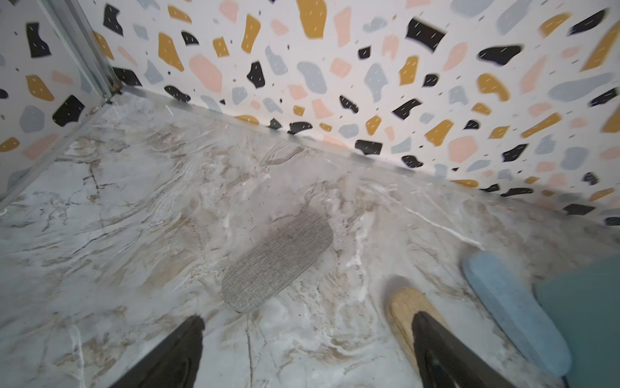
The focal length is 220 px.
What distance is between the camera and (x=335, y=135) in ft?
1.49

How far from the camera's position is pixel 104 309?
241 mm

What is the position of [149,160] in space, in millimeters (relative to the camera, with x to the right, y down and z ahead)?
(-248, -61, 344)

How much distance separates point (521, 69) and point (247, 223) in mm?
447

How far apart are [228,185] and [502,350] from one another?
460mm

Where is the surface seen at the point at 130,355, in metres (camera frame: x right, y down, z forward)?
(-0.184, 0.149, 0.226)

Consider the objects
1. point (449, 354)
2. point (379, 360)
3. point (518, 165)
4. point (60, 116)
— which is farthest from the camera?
point (518, 165)

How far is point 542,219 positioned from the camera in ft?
1.50

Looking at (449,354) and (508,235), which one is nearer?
(449,354)

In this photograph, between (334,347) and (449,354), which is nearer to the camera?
(449,354)

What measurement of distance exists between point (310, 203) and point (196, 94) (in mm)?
308

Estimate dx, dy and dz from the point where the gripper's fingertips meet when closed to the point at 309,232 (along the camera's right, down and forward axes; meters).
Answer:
(0.004, -0.011, 0.201)

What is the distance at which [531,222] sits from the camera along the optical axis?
1.464 ft

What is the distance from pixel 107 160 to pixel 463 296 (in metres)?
0.58

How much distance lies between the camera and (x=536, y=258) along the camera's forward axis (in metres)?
0.40

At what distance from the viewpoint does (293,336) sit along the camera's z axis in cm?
26.1

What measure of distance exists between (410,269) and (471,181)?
0.950 ft

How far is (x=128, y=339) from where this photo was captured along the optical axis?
0.23 meters

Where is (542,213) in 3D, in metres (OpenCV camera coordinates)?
(0.510, 0.023, 0.468)

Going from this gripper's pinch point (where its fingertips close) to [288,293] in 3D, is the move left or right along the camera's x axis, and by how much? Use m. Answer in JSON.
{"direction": "left", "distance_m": 0.024}

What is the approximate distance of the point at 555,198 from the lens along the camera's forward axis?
0.47 meters

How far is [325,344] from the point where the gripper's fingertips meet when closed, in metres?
0.20

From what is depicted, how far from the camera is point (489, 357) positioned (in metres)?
0.30

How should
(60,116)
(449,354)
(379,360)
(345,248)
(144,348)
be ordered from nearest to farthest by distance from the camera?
(449,354)
(144,348)
(379,360)
(345,248)
(60,116)

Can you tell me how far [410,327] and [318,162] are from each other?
0.28m

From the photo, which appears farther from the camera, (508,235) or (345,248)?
(508,235)

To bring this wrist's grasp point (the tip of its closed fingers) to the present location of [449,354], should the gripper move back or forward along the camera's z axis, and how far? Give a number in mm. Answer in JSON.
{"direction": "back", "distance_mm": 25}
